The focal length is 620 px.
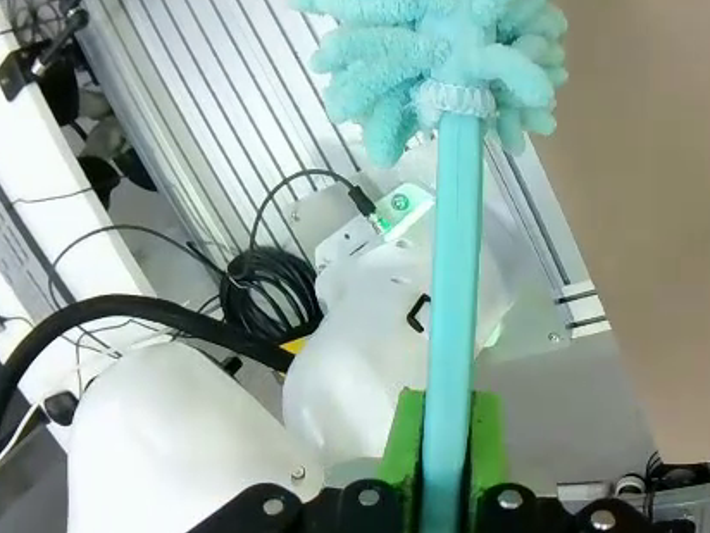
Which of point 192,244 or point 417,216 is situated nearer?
point 417,216

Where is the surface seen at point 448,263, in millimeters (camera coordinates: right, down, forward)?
(20, -1, 131)

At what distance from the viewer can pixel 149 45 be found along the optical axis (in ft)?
2.155

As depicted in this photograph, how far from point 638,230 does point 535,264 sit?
0.202 metres

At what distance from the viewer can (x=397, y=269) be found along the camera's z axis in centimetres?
48.8

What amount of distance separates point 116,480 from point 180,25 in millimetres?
502

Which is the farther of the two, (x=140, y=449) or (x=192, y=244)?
(x=192, y=244)

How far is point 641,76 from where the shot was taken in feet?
1.048

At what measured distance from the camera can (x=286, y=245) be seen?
0.695 meters

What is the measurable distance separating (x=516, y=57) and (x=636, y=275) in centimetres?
29.8

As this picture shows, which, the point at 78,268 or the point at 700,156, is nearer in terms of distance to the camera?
the point at 700,156

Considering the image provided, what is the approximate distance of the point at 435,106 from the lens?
130mm

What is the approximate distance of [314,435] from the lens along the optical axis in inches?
15.68

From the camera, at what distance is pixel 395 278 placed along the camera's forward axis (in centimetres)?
47.8

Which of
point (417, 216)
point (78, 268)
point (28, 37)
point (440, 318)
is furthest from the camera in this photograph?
point (78, 268)

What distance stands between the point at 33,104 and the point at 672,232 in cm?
66.9

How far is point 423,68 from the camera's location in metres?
0.132

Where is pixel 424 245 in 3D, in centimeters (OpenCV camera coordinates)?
(5.7, -1.7, 50.9)

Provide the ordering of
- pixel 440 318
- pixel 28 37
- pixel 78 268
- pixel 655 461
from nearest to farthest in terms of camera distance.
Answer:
pixel 440 318 < pixel 28 37 < pixel 78 268 < pixel 655 461

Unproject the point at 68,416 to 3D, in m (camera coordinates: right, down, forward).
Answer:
(-0.487, 0.254, 0.960)

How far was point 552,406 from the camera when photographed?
167.5 centimetres

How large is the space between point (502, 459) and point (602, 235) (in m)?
0.287

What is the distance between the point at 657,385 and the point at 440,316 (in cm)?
35.3
